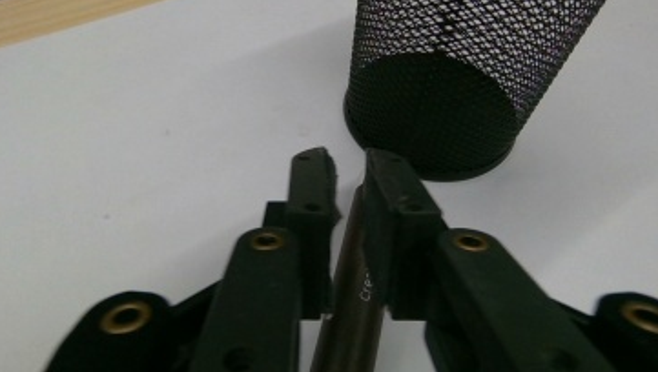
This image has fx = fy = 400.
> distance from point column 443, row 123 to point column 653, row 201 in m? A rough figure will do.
Approximately 0.10 m
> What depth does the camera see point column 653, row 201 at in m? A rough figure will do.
Approximately 0.17 m
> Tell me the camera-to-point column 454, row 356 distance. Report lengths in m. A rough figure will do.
Approximately 0.07 m
